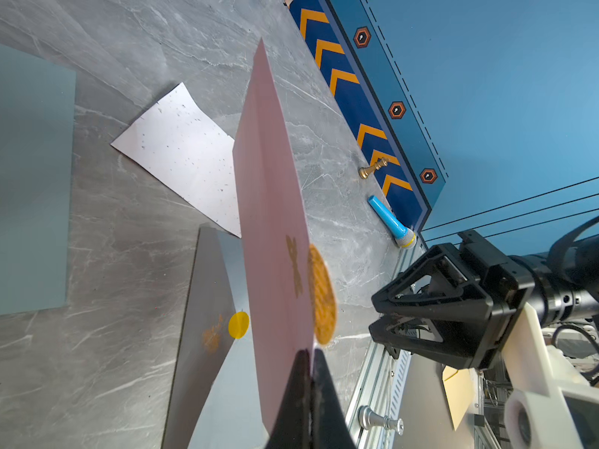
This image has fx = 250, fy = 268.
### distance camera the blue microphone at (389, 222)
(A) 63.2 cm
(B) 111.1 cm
A

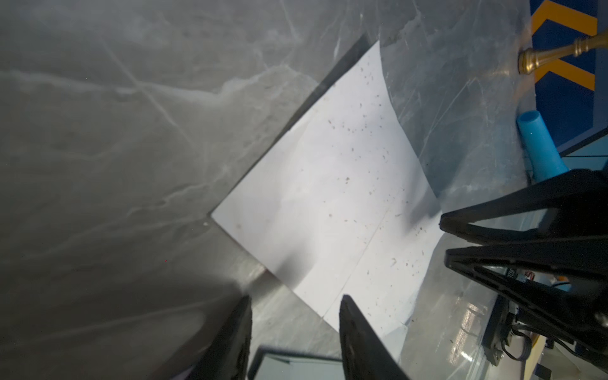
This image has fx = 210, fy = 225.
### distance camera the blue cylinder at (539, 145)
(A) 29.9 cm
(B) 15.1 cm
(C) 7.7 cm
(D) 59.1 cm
A

